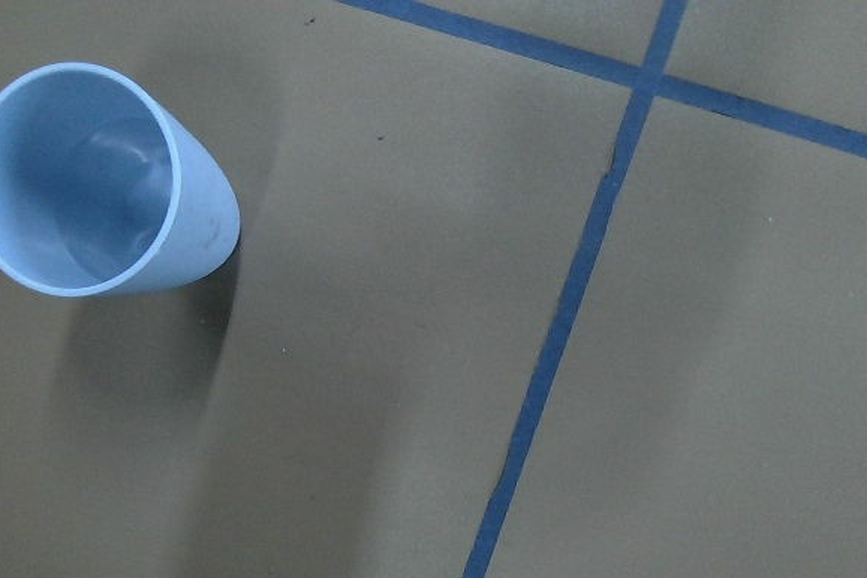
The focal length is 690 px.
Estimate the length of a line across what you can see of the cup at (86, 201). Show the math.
Physical size ≈ 7.9 cm
Edges: (10, 278), (171, 117)
Apparent size = √((171 - 10)² + (278 - 117)²) = 228 px
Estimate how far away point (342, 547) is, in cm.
34.1
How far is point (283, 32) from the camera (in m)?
0.330
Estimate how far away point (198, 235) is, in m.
0.263
